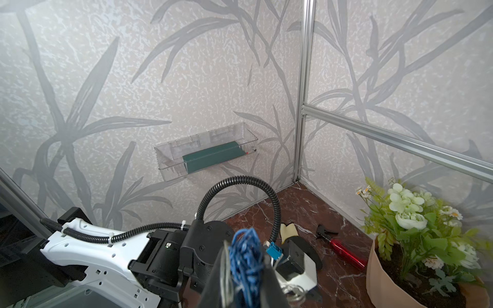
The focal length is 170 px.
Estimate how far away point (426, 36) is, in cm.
41.5
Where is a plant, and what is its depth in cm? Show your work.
Position in the image: (411, 219)
Edge pixels: (401, 262), (436, 198)
Apparent size = √((436 - 401)² + (262 - 198)²) = 73 px
Physical size ≈ 16.6 cm
Depth = focal length · physical size / apparent size = 170 · 16.6 / 73 = 38.7 cm
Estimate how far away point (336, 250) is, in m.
0.63
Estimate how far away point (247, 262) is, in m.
0.08
